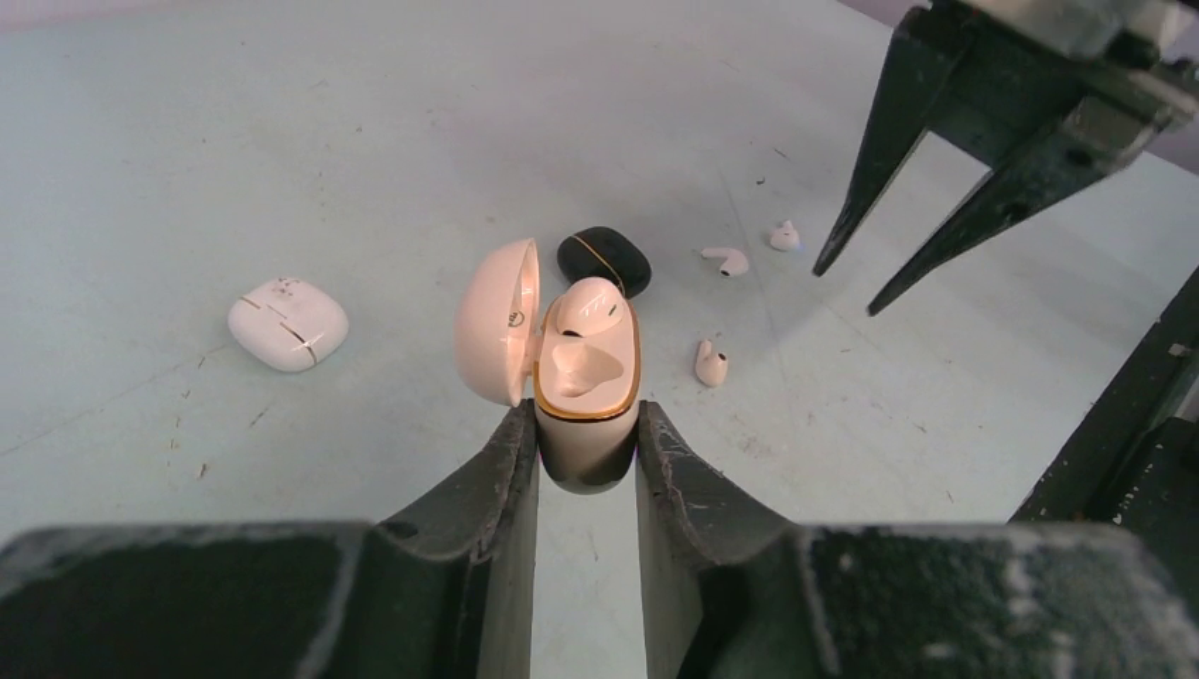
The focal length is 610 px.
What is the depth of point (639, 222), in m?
0.406
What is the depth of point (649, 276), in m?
0.353
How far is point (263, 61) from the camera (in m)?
0.478
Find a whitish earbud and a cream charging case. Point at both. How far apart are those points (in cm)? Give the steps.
Whitish earbud: pixel (588, 304), depth ≈ 13.9 cm
Cream charging case: pixel (584, 368), depth ≈ 13.1 cm
Difference in the image plane ≈ 1.4 cm
Depth difference = 13.9 - 13.1 = 0.8 cm
Total distance = sqrt(difference in the image plane^2 + depth difference^2) = sqrt(1.4^2 + 0.8^2) = 1.6 cm
